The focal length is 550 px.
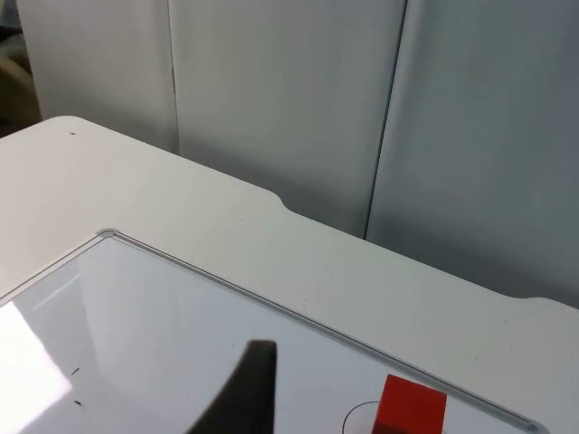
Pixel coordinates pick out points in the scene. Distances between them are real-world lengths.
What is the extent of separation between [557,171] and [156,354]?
20.24 inches

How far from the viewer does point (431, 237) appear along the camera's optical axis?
0.81 metres

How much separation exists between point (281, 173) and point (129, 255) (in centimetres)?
30.2

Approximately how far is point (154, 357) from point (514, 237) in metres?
0.49

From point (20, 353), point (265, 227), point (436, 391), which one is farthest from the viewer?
point (265, 227)

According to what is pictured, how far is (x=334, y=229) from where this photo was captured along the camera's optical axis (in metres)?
0.82

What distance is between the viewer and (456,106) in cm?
69.5

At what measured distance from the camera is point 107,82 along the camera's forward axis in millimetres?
1042

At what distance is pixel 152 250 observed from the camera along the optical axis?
737 mm

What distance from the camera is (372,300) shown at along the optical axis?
693 mm

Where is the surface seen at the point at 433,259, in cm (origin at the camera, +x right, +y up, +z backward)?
(21.7, -4.0, -82.8)

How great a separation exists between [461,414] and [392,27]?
460mm

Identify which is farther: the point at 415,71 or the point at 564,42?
the point at 415,71

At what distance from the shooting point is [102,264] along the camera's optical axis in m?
0.71

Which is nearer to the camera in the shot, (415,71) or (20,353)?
(20,353)

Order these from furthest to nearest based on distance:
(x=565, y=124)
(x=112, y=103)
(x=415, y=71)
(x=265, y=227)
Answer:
(x=112, y=103) > (x=265, y=227) > (x=415, y=71) > (x=565, y=124)

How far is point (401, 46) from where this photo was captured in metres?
0.70

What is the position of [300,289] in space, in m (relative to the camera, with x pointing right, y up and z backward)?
(0.015, -0.072, -0.699)

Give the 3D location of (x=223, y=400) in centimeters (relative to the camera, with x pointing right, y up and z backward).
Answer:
(-1.0, -2.6, -8.7)

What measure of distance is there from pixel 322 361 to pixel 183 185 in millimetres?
416

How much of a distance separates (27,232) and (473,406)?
0.60 meters

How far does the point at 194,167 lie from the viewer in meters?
0.94
